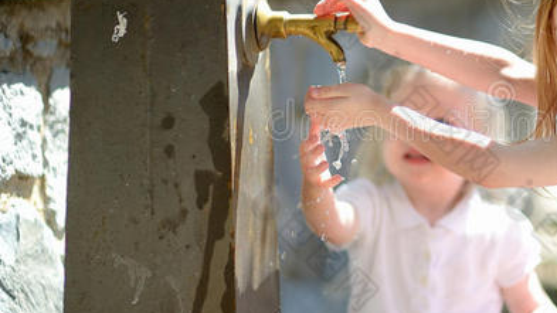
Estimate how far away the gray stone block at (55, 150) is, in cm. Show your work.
Endpoints: (57, 67), (56, 231)
Physical span ≈ 35.2 cm
Apparent span = √((57 - 56)² + (231 - 67)²) = 164 px
Focal length ≈ 2180 px
Distance from the camera = focal length · physical span / apparent span = 2180 · 35.2 / 164 = 467.9 cm
